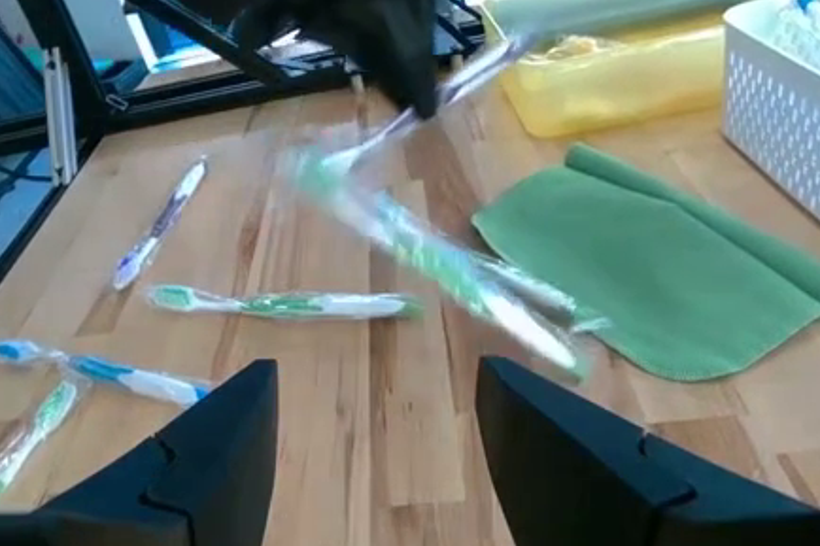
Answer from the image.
### fingertips to the toothbrush located at (276, 305) under 200 mm? Reply YES or NO.
NO

